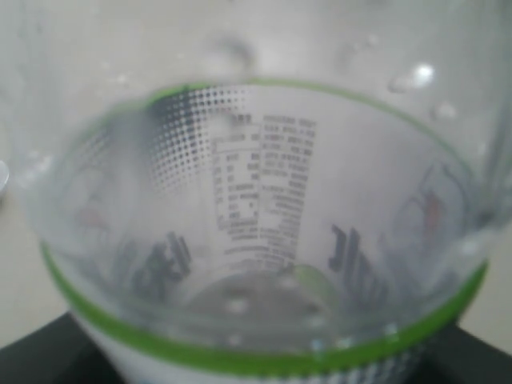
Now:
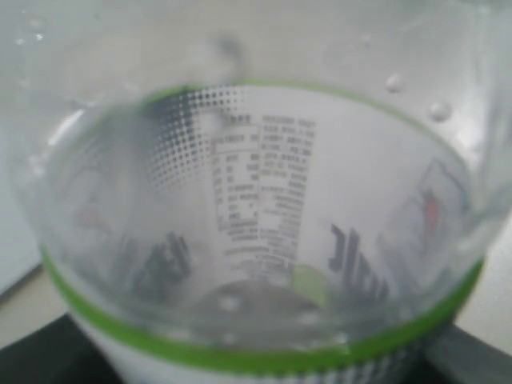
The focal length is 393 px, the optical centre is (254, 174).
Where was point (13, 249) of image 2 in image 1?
out of view
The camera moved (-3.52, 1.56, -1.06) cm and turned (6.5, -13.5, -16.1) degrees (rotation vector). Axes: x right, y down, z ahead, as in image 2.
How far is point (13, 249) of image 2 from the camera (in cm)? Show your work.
Same point in image 1: out of view, so can't triangulate
Depth: about 25.8 cm
